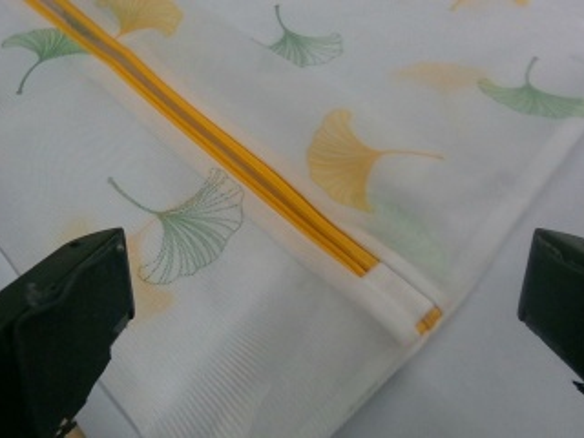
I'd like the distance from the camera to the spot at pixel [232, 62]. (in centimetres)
21.7 cm
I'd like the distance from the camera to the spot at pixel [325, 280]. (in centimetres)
15.2 cm
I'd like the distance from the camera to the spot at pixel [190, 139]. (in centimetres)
18.6 cm
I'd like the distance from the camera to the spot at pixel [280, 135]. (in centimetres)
19.0 cm
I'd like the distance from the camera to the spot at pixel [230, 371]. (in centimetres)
13.4 cm
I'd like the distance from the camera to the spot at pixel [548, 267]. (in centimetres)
7.7 cm
